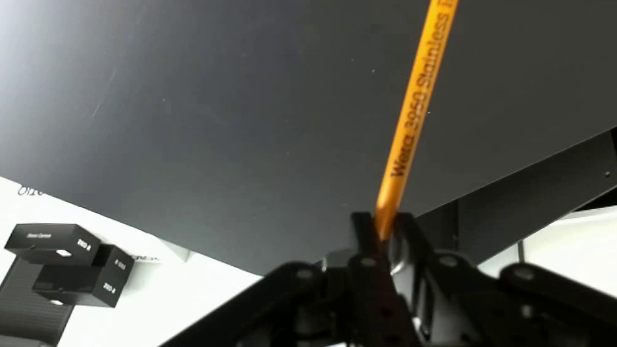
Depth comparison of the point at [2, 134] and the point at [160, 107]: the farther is the point at [2, 134].
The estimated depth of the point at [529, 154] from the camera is 47cm.
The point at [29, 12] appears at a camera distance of 42cm.
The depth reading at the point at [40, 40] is 44cm.
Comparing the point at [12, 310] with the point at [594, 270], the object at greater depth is the point at [12, 310].
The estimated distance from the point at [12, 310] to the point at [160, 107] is 123cm.
